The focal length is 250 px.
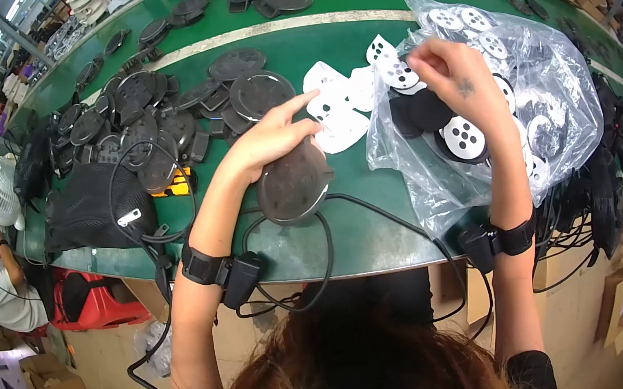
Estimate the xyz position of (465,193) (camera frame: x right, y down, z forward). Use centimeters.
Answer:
(20.1, -0.1, 28.3)

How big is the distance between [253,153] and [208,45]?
0.307 m

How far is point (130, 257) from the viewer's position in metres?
0.313

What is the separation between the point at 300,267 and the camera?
290 millimetres

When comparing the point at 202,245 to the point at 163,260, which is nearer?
the point at 202,245

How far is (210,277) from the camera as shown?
249mm

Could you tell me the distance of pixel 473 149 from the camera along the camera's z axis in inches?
10.87

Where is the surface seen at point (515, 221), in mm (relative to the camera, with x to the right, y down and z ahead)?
(215, 29, 196)

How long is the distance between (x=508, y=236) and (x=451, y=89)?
0.170 meters

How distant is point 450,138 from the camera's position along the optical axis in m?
0.284

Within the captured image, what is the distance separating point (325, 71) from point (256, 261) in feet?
0.868

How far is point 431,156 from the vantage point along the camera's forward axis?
299 mm

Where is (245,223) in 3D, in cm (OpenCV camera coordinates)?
(-8.2, 3.7, 30.3)

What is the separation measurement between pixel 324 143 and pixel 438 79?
0.524 feet

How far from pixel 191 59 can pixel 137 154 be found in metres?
0.211

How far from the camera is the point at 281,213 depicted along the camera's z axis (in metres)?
0.261

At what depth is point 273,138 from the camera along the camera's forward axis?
0.243m

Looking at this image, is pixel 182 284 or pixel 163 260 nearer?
pixel 182 284

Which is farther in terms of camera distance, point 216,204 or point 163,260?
point 163,260

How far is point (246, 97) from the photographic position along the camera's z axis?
30.5cm

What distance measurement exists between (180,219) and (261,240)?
0.135 m
